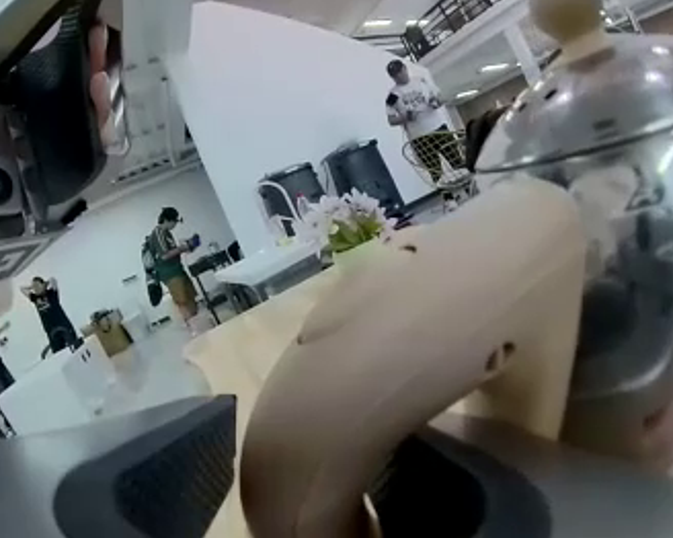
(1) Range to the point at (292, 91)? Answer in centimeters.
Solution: 298.4 cm
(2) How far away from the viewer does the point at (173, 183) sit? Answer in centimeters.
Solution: 474.3 cm
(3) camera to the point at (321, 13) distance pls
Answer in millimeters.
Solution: 5320 mm
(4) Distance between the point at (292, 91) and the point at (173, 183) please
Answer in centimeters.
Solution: 297.9 cm
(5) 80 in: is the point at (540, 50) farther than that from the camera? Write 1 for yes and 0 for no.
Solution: 1
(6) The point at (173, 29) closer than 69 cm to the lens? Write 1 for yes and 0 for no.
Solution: 0
